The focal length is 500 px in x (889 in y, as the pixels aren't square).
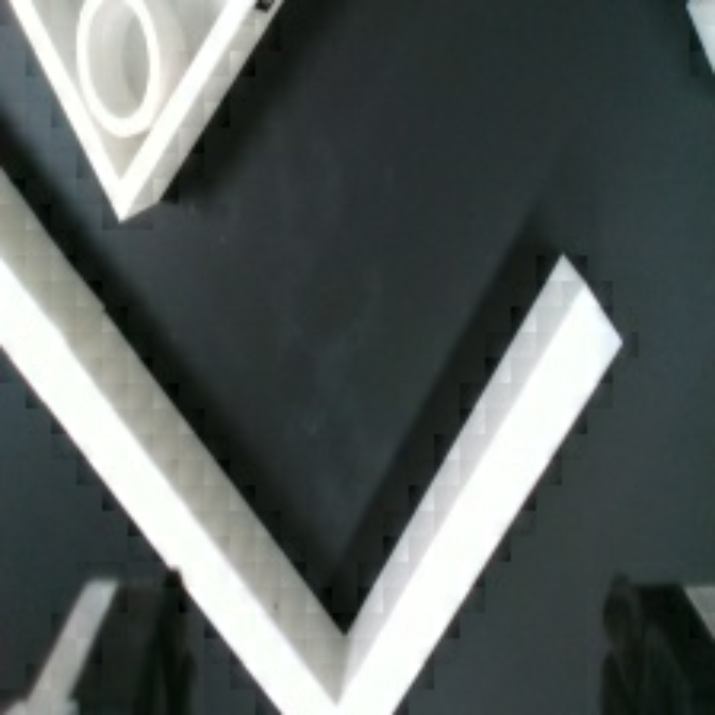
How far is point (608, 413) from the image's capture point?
22.8 cm

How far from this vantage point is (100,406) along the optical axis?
0.716ft

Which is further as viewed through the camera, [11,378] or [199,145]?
[11,378]

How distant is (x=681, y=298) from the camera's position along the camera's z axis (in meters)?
0.22

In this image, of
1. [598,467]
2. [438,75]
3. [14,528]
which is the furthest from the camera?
[14,528]

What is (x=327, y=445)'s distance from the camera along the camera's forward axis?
24.2 centimetres

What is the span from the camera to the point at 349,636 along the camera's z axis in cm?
25.3

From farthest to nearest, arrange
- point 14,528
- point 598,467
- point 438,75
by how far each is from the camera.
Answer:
1. point 14,528
2. point 598,467
3. point 438,75

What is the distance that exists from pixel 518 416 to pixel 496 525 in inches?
1.12

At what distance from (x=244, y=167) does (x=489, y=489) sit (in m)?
0.13

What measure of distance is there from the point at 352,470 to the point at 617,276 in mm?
128

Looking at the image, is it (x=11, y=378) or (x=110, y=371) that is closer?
(x=110, y=371)

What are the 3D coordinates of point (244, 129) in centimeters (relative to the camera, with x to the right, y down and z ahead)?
(-5.2, -5.5, 22.0)

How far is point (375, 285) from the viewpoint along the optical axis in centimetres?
22.7

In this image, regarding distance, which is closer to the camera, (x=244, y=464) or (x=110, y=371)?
(x=110, y=371)

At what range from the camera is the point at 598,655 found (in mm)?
250

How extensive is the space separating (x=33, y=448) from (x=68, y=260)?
0.209 feet

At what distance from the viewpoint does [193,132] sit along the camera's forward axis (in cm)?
21.1

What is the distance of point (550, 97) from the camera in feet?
0.68

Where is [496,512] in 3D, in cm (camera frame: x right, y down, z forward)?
(5.6, 3.8, 21.0)

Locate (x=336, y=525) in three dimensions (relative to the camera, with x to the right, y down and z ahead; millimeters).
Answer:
(-13, 48, 249)

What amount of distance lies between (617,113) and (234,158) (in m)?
0.16

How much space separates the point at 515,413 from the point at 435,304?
46 mm
